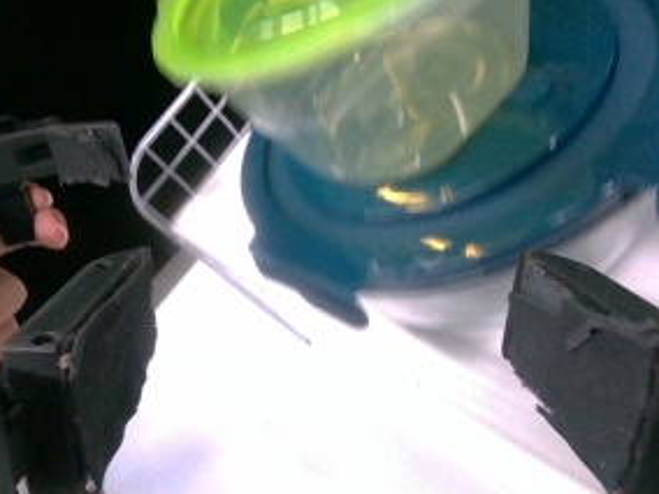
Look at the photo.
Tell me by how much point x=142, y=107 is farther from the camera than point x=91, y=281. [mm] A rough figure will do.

around 1036 millimetres

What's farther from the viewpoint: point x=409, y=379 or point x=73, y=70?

point x=73, y=70

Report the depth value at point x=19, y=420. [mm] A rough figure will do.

around 61 millimetres

